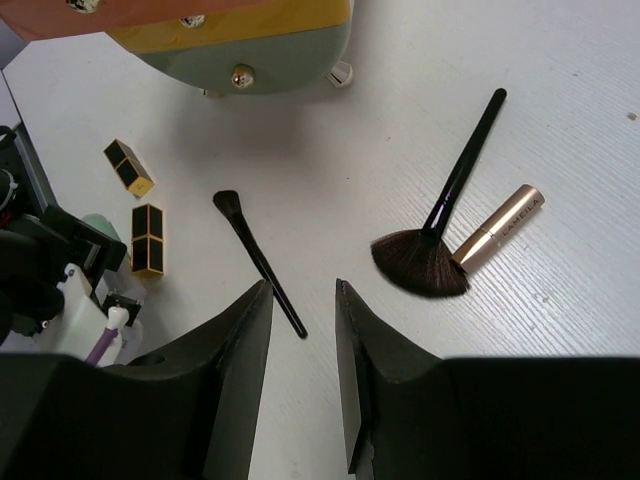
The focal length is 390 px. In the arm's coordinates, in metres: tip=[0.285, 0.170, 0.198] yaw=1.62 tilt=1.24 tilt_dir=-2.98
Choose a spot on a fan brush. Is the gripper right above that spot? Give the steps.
Fan brush: at (426, 259)
Going straight down, the gripper lands at: (387, 337)
Error right in the picture ≈ 0.037 m
Error up in the picture ≈ 0.058 m
Picture right, in the arm's axes = (cos(yaw), sin(yaw)) = (cos(1.62), sin(1.62)) = (-0.049, 0.999)
Picture up, in the arm's axes = (-sin(yaw), cos(yaw)) = (-0.999, -0.049)
Move = error right × picture right + error up × picture up = 0.037 × (-0.049, 0.999) + 0.058 × (-0.999, -0.049) = (-0.060, 0.034) m
New position = tip + move = (0.285, 0.170) + (-0.060, 0.034) = (0.225, 0.204) m
Distance to move = √((-0.060)² + 0.034²) = 0.069 m
Lined up (within 0.02 m)? 0.069 ≥ 0.02, so no
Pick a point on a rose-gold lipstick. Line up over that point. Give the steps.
Rose-gold lipstick: at (501, 226)
Going straight down, the gripper lands at: (387, 337)
Error right in the picture ≈ 0.094 m
Error up in the picture ≈ 0.076 m
Picture right, in the arm's axes = (cos(yaw), sin(yaw)) = (cos(1.62), sin(1.62)) = (-0.049, 0.999)
Picture up, in the arm's axes = (-sin(yaw), cos(yaw)) = (-0.999, -0.049)
Move = error right × picture right + error up × picture up = 0.094 × (-0.049, 0.999) + 0.076 × (-0.999, -0.049) = (-0.081, 0.090) m
New position = tip + move = (0.285, 0.170) + (-0.081, 0.090) = (0.204, 0.260) m
Distance to move = √((-0.081)² + 0.090²) = 0.121 m
Already lined up (within 0.02 m)? 0.121 ≥ 0.02, so no
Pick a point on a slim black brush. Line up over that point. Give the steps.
Slim black brush: at (255, 255)
Going straight down, the gripper lands at: (387, 337)
Error right in the picture ≈ -0.118 m
Error up in the picture ≈ 0.079 m
Picture right, in the arm's axes = (cos(yaw), sin(yaw)) = (cos(1.62), sin(1.62)) = (-0.049, 0.999)
Picture up, in the arm's axes = (-sin(yaw), cos(yaw)) = (-0.999, -0.049)
Move = error right × picture right + error up × picture up = -0.118 × (-0.049, 0.999) + 0.079 × (-0.999, -0.049) = (-0.073, -0.122) m
New position = tip + move = (0.285, 0.170) + (-0.073, -0.122) = (0.212, 0.048) m
Distance to move = √((-0.073)² + (-0.122)²) = 0.142 m
Already lined up (within 0.02 m)? 0.142 ≥ 0.02, so no
